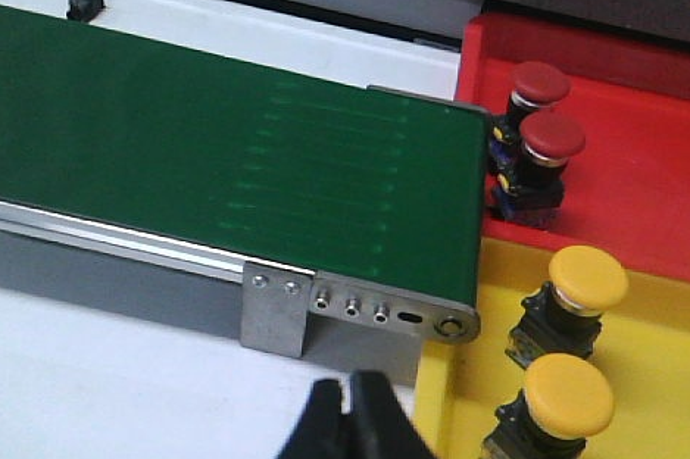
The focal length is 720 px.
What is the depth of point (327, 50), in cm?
58.6
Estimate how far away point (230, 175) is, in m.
0.372
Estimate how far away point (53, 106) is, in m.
0.389
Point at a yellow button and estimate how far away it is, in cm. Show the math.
Location: (571, 402)
Edge pixels: (525, 395), (612, 395)
Size in pixels = 612 - 525 = 87 px
Real size ≈ 3.6 cm
Depth = focal length × real size / size in pixels = 720 × 3.6 / 87 = 29.8 cm
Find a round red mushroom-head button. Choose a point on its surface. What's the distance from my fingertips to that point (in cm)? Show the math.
Where the fingertips would meet: pixel (364, 433), depth ≈ 11.7 cm
Round red mushroom-head button: pixel (542, 83), depth ≈ 44.9 cm
Ahead = object depth - fingertip depth = 44.9 - 11.7 = 33.2 cm
Right of the fingertips ≈ 11.8 cm
Down from the fingertips ≈ -12.6 cm
Straight-line distance = √(ahead² + right² + down²) = √(33.2² + 11.8² + (-12.6)²) = 37.4 cm
